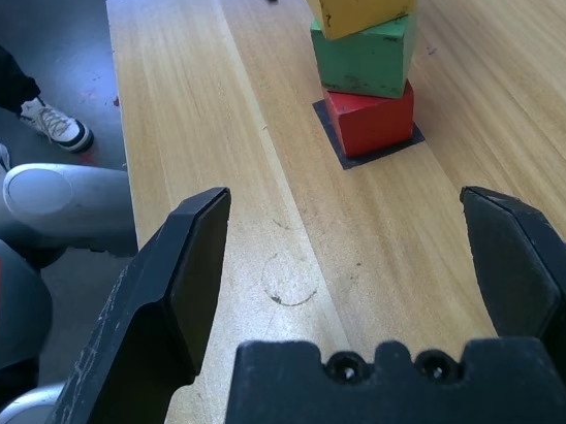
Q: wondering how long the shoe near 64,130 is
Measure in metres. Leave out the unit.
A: 0.260
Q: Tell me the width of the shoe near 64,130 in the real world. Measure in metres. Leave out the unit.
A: 0.097
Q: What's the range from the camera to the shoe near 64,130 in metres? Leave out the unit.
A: 1.354
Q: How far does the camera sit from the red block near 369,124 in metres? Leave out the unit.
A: 0.215
